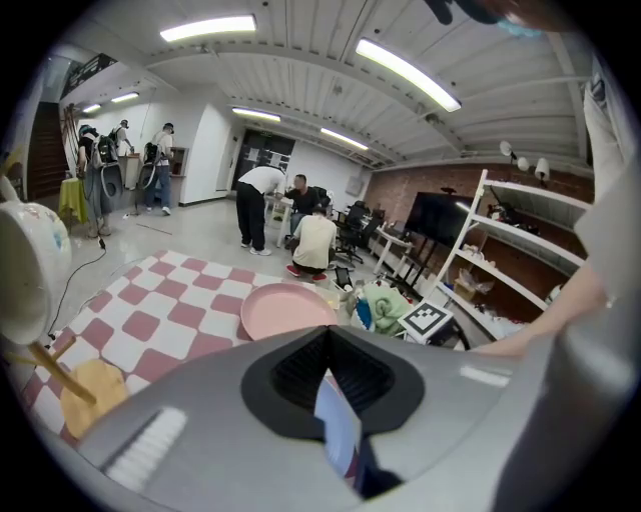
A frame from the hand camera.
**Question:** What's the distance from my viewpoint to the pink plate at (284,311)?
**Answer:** 0.41 m.

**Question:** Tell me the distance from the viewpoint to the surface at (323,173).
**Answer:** Approximately 4.78 m.

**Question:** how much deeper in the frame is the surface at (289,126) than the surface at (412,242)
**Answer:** About 0.65 m further away.

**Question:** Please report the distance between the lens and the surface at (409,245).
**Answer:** Close to 2.55 m.

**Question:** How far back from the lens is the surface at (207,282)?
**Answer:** 0.39 m from the camera.

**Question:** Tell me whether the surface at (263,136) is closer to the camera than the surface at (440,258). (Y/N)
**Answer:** N

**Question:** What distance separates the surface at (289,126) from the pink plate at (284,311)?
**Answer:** It comes to 4.84 m.

